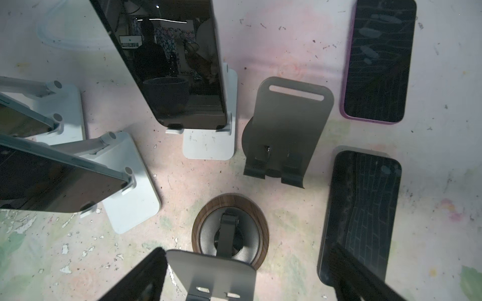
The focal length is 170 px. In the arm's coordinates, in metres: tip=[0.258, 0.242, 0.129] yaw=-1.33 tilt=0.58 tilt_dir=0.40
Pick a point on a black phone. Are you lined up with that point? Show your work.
Black phone: at (374, 99)
Going straight down, the gripper lands at: (253, 212)
Gap right in the image ≈ 0.146 m
Gap up in the image ≈ 0.125 m
Image right, in the arm's axes = (cos(yaw), sin(yaw)) = (cos(-1.33), sin(-1.33)) = (0.238, -0.971)
Image up, in the arm's axes = (-sin(yaw), cos(yaw)) = (0.971, 0.238)
Move = gap right × image right + gap up × image up = 0.146 × (0.238, -0.971) + 0.125 × (0.971, 0.238) = (0.156, -0.112) m
Target = tip + move = (0.258, 0.242) + (0.156, -0.112) = (0.414, 0.130) m
Distance to move = √(0.156² + (-0.112)²) = 0.192 m
Lined up (within 0.02 m)? 0.192 ≥ 0.02, so no
